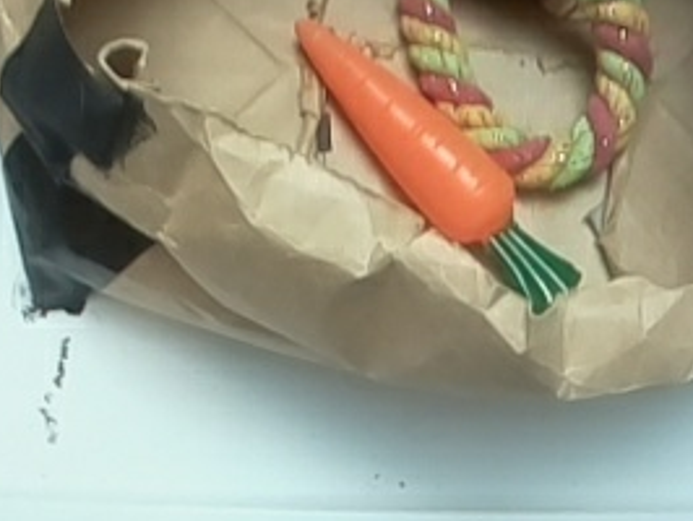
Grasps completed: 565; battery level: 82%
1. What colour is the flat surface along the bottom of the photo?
It is a pale, bluish white.
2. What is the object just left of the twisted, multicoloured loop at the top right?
A toy carrot
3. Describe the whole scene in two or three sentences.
A crumpled brown paper bag lies open on a pale surface, with black material at its left side. Inside it are an orange toy carrot with a green top and a twisted loop in pink, yellow and green.
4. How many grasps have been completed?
565 grasps have been completed.
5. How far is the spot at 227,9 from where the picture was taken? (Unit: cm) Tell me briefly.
About 31.1 centimeters from the camera.
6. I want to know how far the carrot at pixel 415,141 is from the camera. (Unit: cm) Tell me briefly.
Close to 29.0 centimeters.
